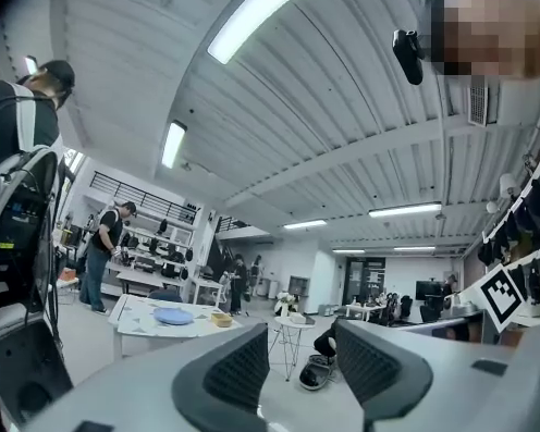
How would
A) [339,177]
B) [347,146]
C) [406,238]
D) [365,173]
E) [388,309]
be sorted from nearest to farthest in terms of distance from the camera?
[347,146] < [365,173] < [339,177] < [388,309] < [406,238]

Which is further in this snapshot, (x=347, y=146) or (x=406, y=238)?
(x=406, y=238)

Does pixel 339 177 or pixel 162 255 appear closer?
pixel 339 177

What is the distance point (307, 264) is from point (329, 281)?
1.07 meters

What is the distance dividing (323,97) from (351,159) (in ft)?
2.65

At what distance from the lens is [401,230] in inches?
138.30

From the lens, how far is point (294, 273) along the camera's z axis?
5255 mm

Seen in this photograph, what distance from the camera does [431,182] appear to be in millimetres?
1799

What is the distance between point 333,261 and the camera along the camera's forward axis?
541.8cm

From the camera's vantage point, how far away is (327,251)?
17.795 feet

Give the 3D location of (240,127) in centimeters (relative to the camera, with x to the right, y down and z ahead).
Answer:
(-41.9, -117.6, 213.1)

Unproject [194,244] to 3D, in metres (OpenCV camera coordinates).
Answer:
(-1.851, 0.646, 3.884)

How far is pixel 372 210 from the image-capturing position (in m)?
2.47

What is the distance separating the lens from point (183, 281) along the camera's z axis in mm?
3368

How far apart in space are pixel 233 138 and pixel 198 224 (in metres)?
2.51

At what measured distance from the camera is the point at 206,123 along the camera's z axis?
215.7cm

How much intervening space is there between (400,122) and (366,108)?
1.347 ft
